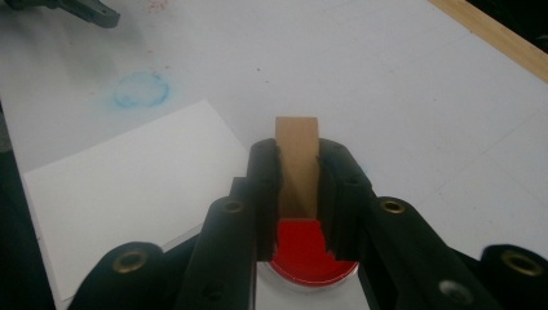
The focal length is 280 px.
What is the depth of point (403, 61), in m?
0.314
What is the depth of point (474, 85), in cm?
30.5
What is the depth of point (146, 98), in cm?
25.3
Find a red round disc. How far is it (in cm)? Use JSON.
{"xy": [306, 265], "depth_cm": 18.0}
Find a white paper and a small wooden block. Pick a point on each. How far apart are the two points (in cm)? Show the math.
White paper: at (132, 190), depth: about 20.7 cm
Small wooden block: at (297, 141), depth: about 10.2 cm
Gap across the image: about 11.8 cm
Depth gap = 20.7 - 10.2 = 10.5 cm
Straight-line distance = sqrt(gap across the image^2 + depth gap^2) = sqrt(11.8^2 + 10.5^2) = 15.8 cm
